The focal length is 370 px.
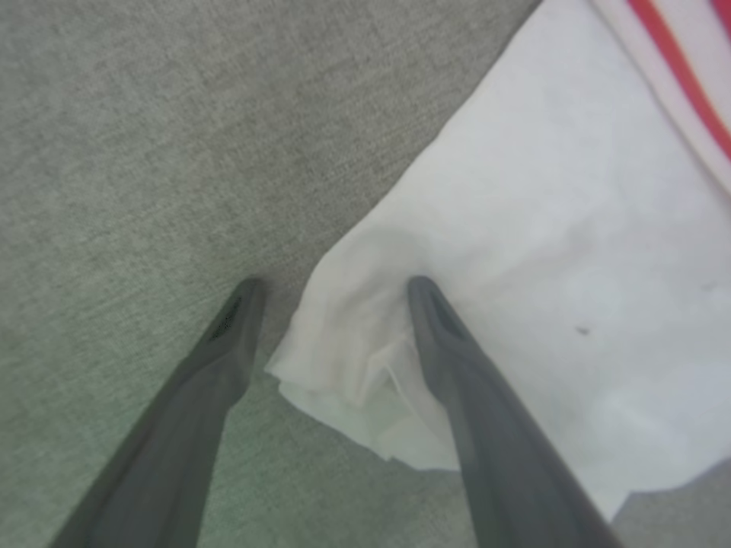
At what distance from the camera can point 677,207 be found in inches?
4.00

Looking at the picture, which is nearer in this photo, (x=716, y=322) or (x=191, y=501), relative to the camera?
(x=191, y=501)

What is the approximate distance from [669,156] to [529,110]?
4.2cm

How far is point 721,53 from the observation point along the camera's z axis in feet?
0.315

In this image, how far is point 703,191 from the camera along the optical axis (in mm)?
102

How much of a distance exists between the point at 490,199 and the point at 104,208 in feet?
0.312

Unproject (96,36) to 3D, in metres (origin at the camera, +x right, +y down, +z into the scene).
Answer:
(-0.063, -0.056, 0.080)

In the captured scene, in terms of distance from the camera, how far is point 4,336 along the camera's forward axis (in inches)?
3.44

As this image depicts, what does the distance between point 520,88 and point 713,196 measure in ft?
0.212

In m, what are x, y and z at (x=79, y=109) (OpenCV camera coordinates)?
(-0.068, -0.039, 0.082)

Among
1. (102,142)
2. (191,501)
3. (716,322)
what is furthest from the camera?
(716,322)

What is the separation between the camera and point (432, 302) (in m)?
0.092

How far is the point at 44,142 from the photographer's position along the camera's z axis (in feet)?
0.269

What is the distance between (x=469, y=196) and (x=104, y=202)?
89 mm

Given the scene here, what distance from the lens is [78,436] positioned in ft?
0.306

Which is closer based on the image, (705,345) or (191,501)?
(191,501)

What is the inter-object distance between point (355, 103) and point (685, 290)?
0.107 metres

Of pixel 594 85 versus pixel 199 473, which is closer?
pixel 199 473

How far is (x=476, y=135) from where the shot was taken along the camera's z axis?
3.61 inches

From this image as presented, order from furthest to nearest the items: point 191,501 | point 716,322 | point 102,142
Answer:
point 716,322 → point 102,142 → point 191,501

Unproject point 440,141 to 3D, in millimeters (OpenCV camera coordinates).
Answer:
(18, -33, 92)

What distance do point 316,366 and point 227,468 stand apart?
0.038 metres

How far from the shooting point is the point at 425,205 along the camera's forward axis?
3.66 inches
